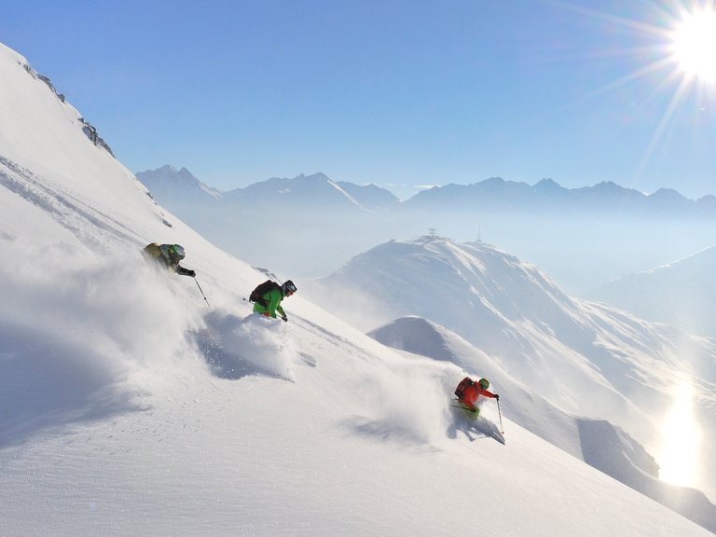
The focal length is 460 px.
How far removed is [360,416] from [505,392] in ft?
153

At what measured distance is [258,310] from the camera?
42.5 ft

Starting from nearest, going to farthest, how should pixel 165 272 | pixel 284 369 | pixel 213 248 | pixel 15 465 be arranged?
pixel 15 465 → pixel 284 369 → pixel 165 272 → pixel 213 248

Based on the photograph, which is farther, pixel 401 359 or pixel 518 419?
pixel 518 419

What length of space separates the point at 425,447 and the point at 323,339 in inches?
304

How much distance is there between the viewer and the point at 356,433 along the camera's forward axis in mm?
8677

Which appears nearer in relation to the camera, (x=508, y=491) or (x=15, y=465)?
(x=15, y=465)

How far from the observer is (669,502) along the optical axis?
41.8 meters

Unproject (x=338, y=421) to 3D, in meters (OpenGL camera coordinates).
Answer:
(-0.36, -2.97, -8.99)

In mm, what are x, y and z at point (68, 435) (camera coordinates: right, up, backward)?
(-3283, -1906, -5500)

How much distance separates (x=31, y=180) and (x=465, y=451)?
18814 millimetres

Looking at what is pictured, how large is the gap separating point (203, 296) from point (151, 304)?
3.31 metres

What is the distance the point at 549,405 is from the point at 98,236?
56.6m

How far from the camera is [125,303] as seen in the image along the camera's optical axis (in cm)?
915

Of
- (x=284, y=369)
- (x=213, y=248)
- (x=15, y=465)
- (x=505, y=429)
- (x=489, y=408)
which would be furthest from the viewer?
(x=213, y=248)

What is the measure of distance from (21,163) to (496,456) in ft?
74.9

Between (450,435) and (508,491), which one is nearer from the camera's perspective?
(508,491)

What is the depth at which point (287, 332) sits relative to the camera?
13503mm

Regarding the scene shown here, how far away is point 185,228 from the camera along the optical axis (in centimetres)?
4180

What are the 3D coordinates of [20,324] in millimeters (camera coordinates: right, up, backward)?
(-5093, -856, -7377)

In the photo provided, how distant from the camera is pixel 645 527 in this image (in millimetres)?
9901

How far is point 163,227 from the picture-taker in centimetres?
3081

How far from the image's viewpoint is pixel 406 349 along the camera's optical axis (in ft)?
197
